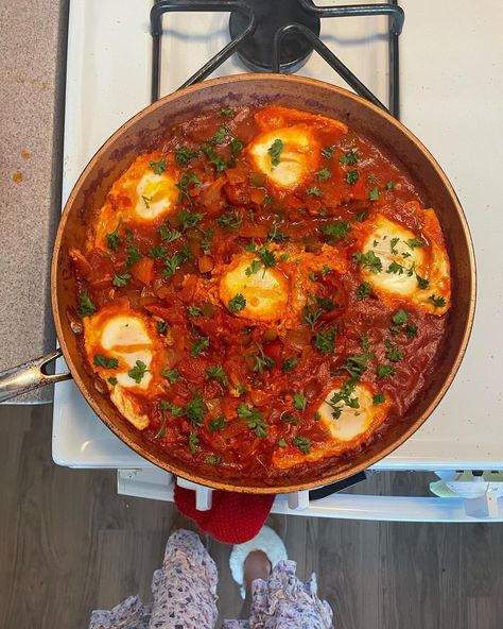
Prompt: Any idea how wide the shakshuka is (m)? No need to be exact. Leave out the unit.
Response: 0.27

